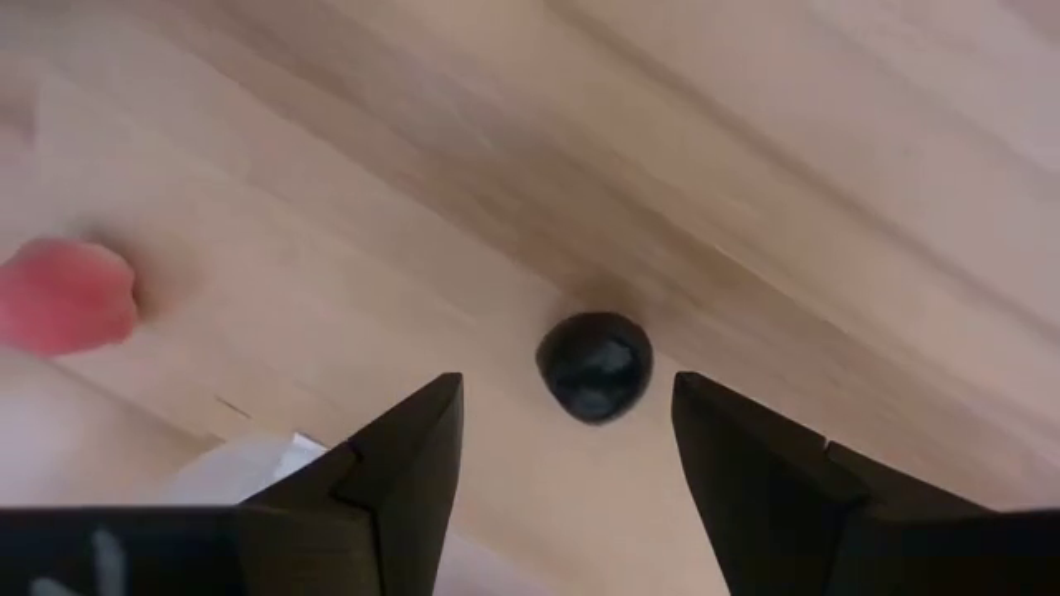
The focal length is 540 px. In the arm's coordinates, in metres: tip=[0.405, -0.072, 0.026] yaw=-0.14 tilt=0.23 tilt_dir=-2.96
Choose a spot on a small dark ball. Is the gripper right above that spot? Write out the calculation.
Small dark ball: pixel (593, 353)
Going straight down, the gripper lands at: (587, 368)
Offset right in the image ≈ 0.001 m
Offset up in the image ≈ 0.003 m
Image right, in the arm's axes = (cos(yaw), sin(yaw)) = (cos(-0.14), sin(-0.14)) = (0.990, -0.140)
Image up, in the arm's axes = (-sin(yaw), cos(yaw)) = (0.140, 0.990)
Move = offset right × image right + offset up × image up = 0.001 × (0.990, -0.140) + 0.003 × (0.140, 0.990) = (0.001, 0.003) m
Goal = tip + move = (0.405, -0.072) + (0.001, 0.003) = (0.406, -0.069) m
Distance to move = √(0.001² + 0.003²) = 0.003 m
Lined up (within 0.02 m)? 0.003 < 0.02, so yes
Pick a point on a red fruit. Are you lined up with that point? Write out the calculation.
Red fruit: pixel (68, 307)
Going straight down, the gripper lands at: (587, 368)
Offset right in the image ≈ -0.129 m
Offset up in the image ≈ 0.006 m
Image right, in the arm's axes = (cos(yaw), sin(yaw)) = (cos(-0.14), sin(-0.14)) = (0.990, -0.140)
Image up, in the arm's axes = (-sin(yaw), cos(yaw)) = (0.140, 0.990)
Move = offset right × image right + offset up × image up = -0.129 × (0.990, -0.140) + 0.006 × (0.140, 0.990) = (-0.127, 0.024) m
Goal = tip + move = (0.405, -0.072) + (-0.127, 0.024) = (0.278, -0.048) m
Distance to move = √((-0.127)² + 0.024²) = 0.129 m
Lined up (within 0.02 m)? 0.129 ≥ 0.02, so no
